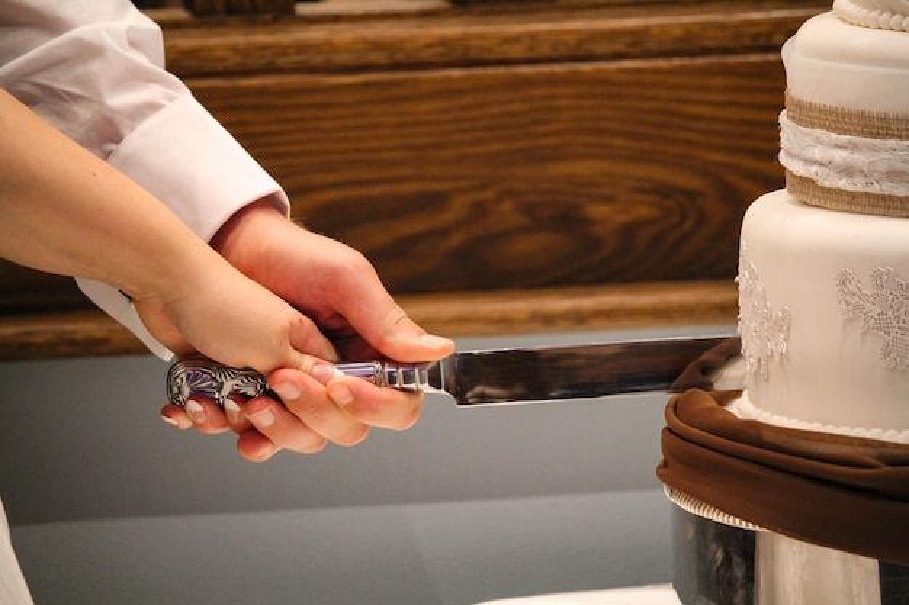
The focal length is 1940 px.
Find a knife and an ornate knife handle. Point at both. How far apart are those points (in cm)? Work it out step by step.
Knife: pixel (490, 370), depth ≈ 94.8 cm
Ornate knife handle: pixel (257, 383), depth ≈ 95.5 cm
Offset across the image ≈ 11.5 cm
Depth offset = 95.5 - 94.8 = 0.7 cm
Total distance = √(offset across the image² + depth offset²) = √(11.5² + 0.7²) = 11.5 cm
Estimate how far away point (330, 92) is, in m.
1.297
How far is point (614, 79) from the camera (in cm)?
130.0
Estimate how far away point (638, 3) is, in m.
1.327
